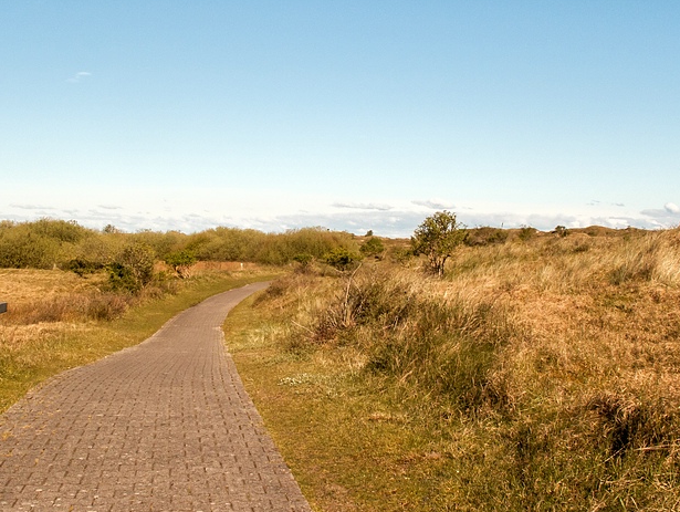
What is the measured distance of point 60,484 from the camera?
18.4 feet

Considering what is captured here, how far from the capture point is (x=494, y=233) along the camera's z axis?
130 ft

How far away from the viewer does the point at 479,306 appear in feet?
38.3

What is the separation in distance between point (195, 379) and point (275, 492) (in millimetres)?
6057

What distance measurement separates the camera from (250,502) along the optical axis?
5.51 meters

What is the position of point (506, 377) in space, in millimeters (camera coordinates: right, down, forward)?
(1966, 1449, 8159)

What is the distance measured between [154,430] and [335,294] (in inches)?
374

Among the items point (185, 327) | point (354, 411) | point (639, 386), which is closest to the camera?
point (639, 386)

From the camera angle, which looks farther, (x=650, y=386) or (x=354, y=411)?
(x=354, y=411)

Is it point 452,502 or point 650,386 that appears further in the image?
point 650,386

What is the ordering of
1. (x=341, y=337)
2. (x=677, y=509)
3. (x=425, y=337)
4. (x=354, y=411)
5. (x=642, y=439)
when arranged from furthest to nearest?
(x=341, y=337), (x=425, y=337), (x=354, y=411), (x=642, y=439), (x=677, y=509)

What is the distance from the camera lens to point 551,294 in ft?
43.4

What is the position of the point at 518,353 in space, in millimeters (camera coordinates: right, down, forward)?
(2313, 1279, 9005)

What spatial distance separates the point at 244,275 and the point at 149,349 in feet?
155

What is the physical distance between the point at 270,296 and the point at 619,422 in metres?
24.8

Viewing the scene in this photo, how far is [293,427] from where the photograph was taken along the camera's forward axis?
326 inches

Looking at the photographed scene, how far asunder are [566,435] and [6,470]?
5124mm

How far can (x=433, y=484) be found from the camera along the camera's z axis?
6.00 metres

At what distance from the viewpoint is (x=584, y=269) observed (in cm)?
1561

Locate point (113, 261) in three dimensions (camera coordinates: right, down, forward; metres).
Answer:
(-12.42, 0.33, 35.72)

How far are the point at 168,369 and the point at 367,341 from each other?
3845 mm

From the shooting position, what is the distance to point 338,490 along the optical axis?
5983 mm

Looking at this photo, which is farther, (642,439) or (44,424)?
(44,424)
